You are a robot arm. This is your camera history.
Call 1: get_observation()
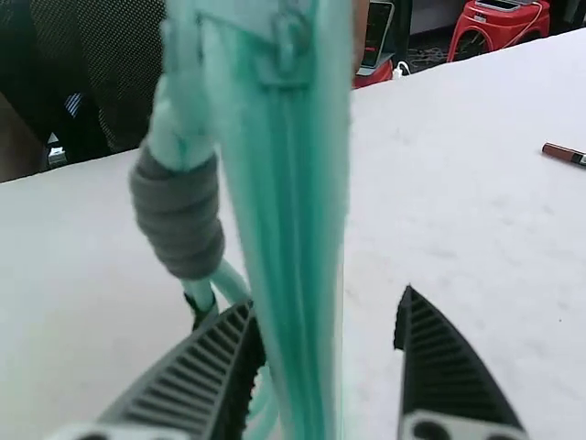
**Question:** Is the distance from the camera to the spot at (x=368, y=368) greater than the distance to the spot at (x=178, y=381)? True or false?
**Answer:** true

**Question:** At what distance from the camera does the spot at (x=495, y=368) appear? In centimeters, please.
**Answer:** 22.3

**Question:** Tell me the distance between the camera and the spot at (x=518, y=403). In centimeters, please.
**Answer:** 20.8

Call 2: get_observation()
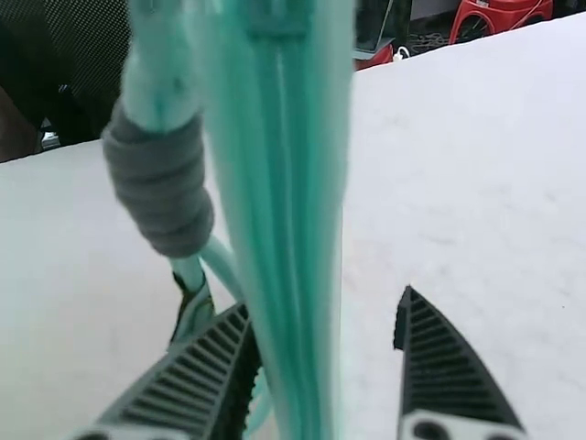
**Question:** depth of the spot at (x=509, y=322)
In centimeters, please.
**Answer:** 23.2

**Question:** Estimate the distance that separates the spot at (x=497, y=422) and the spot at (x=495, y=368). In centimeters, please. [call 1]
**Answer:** 16.6

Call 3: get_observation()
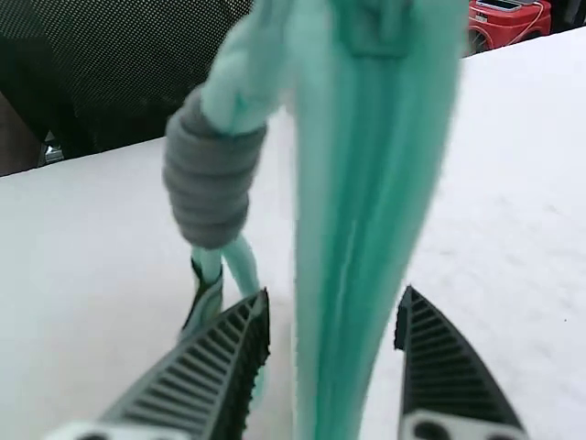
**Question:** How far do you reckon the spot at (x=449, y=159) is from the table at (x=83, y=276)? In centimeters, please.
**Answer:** 30.8

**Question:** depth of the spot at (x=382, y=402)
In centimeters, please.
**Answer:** 21.5

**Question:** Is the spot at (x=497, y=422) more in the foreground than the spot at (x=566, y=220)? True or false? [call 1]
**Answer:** true

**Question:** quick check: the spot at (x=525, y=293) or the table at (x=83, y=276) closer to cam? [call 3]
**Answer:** spot at (x=525, y=293)

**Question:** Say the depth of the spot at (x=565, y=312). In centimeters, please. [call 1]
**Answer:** 23.8

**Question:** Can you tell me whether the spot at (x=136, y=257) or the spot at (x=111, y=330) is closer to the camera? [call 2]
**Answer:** spot at (x=111, y=330)

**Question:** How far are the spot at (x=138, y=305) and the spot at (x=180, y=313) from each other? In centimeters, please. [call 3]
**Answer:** 3.5

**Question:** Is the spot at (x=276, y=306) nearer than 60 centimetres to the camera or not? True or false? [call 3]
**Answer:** true

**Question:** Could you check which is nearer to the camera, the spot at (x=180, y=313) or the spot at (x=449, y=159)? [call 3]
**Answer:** spot at (x=180, y=313)

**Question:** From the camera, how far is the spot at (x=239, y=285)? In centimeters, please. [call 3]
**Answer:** 29.1

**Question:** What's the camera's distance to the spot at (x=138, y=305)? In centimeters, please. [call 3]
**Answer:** 29.3

